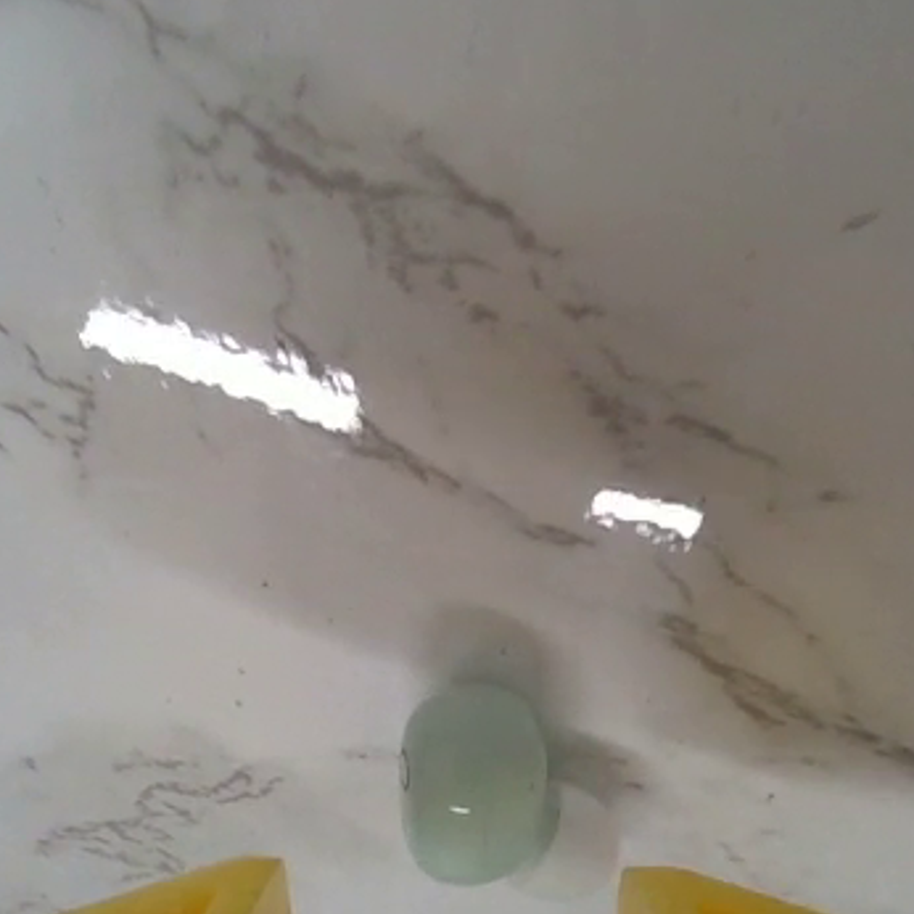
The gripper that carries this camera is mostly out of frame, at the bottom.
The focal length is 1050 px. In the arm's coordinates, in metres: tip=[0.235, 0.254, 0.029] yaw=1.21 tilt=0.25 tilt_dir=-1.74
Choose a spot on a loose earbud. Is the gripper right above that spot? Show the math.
Loose earbud: at (476, 783)
Where the gripper would land: (480, 823)
Error right in the image ≈ 0.000 m
Error up in the image ≈ 0.003 m
Image right, in the arm's axes = (cos(yaw), sin(yaw)) = (cos(1.21), sin(1.21)) = (0.353, 0.936)
Image up, in the arm's axes = (-sin(yaw), cos(yaw)) = (-0.936, 0.353)
Move = error right * image right + error up * image up = 0.000 * (0.353, 0.936) + 0.003 * (-0.936, 0.353) = (-0.003, 0.001) m
Goal = tip + move = (0.235, 0.254) + (-0.003, 0.001) = (0.232, 0.255) m
Length of the move = sqrt((-0.003)^2 + 0.001^2) = 0.003 m
Lined up (within 0.02 m)? 0.003 < 0.02, so yes
